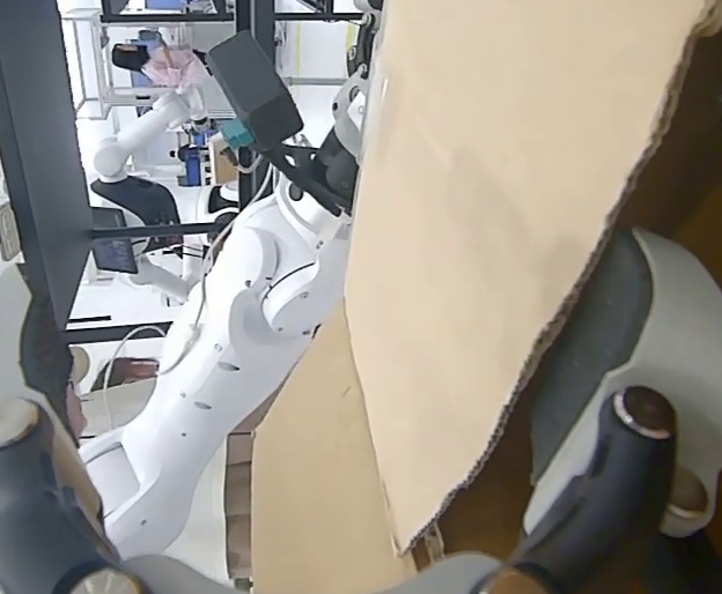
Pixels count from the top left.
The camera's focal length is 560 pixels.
- camera to the surface at [587, 453] distance pls
Reply in plain English.
- That's 7 centimeters.
- camera to the surface at [34, 356] distance pls
Reply in plain English.
- That's 10 centimeters.
- camera to the surface at [712, 304] distance pls
Reply in plain English.
- That's 8 centimeters.
- camera to the surface at [269, 247] distance pls
Reply in plain English.
- That's 43 centimeters.
